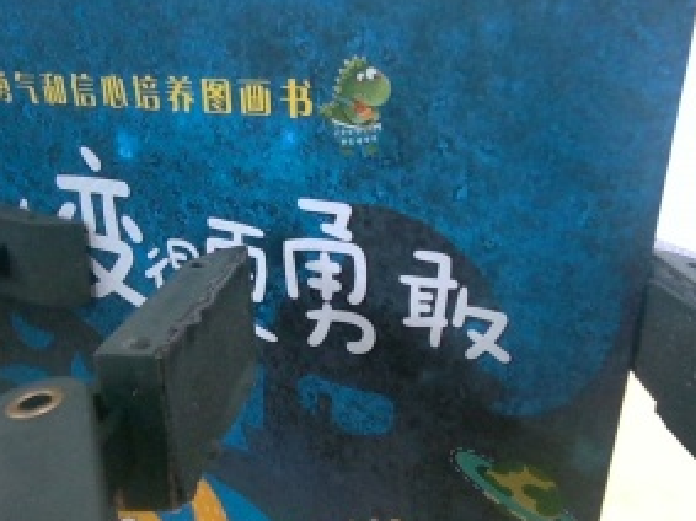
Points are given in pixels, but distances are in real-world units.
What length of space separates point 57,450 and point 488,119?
0.086m

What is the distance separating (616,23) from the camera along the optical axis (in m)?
0.072

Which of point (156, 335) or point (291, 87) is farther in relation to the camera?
point (291, 87)

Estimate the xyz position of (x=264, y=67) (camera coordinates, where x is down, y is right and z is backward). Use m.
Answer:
(-0.042, -0.018, -0.117)

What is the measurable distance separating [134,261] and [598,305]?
0.121m

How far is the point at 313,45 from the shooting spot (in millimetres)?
111

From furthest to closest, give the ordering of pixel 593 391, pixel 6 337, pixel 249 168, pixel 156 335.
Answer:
pixel 6 337 > pixel 249 168 > pixel 593 391 > pixel 156 335

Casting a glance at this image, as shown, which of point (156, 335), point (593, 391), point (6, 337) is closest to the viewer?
point (156, 335)

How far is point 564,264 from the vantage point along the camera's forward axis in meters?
0.091

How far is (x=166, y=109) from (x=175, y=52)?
1.4cm

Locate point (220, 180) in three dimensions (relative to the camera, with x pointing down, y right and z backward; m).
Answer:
(-0.019, -0.030, -0.132)

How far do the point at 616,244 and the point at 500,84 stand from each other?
0.033 metres

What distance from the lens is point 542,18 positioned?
2.97 inches

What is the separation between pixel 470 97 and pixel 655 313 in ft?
0.170

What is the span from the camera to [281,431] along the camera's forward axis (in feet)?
0.498

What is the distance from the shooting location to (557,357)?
112mm

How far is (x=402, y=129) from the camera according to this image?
10.9 cm

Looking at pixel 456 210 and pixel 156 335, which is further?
pixel 456 210

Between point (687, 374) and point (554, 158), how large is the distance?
38 mm

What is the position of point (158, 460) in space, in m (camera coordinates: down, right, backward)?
(0.026, -0.024, -0.072)

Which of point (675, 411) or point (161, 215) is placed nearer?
point (675, 411)

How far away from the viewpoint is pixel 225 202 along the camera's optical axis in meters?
0.133

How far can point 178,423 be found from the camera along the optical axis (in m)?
0.072
